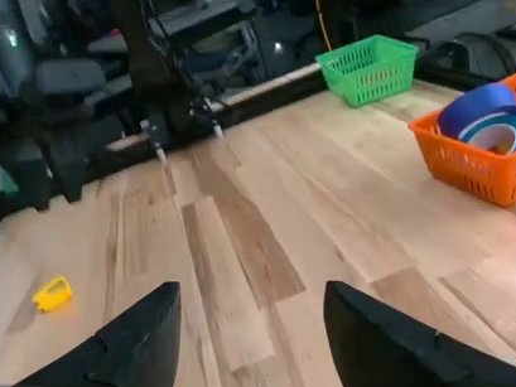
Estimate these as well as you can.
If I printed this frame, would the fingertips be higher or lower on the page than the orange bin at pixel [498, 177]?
In the frame, the fingertips appear lower than the orange bin at pixel [498, 177].
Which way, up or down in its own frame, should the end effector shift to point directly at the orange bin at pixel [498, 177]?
The gripper should go down.
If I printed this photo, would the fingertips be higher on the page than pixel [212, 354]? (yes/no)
Yes.
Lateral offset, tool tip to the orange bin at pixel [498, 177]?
Looks like 21.0cm to the right.
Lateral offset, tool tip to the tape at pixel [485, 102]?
Looks like 21.4cm to the right.
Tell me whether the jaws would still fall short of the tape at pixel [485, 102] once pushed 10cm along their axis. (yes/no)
yes
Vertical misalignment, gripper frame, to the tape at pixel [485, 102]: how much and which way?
That's 3.4cm up, gripper frame.
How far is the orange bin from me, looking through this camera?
Looks like 32.1cm.
